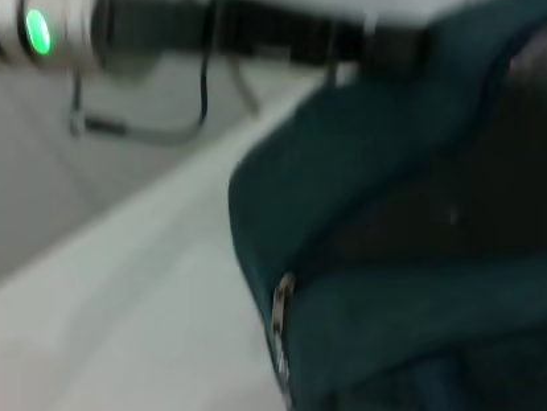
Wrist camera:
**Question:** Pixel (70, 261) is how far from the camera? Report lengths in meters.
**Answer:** 0.693 m

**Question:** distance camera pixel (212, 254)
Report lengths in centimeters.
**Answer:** 61.6 cm

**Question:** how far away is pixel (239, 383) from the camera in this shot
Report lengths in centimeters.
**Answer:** 48.8 cm

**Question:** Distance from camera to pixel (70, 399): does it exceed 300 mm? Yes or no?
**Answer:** Yes

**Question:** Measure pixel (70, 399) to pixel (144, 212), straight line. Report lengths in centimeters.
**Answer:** 21.7 cm

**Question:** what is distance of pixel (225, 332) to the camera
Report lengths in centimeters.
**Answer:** 53.3 cm

